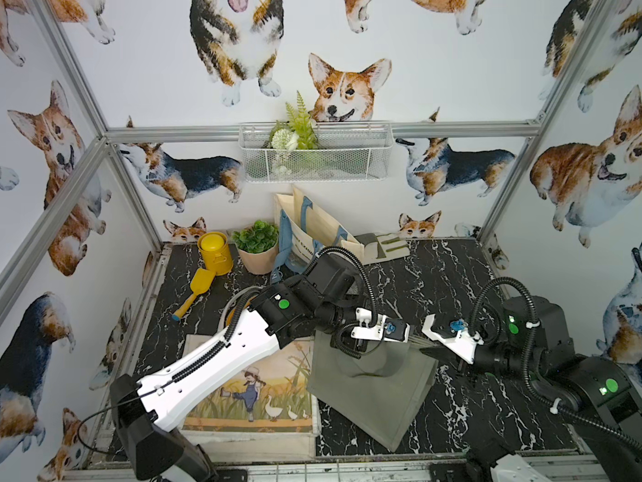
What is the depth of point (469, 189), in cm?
112.4
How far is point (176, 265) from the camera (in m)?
1.18
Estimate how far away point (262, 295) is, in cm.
49.8
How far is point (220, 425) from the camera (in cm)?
80.0
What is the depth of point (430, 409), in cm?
86.8
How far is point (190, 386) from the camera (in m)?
0.43
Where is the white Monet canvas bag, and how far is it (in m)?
(300, 444), 0.798 m
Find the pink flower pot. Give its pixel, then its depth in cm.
(260, 263), 109.1 cm
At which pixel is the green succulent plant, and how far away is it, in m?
(261, 236), 1.050 m
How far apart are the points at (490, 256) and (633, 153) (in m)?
0.58
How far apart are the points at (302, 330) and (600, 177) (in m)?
0.81
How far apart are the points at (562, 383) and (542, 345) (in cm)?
5.0
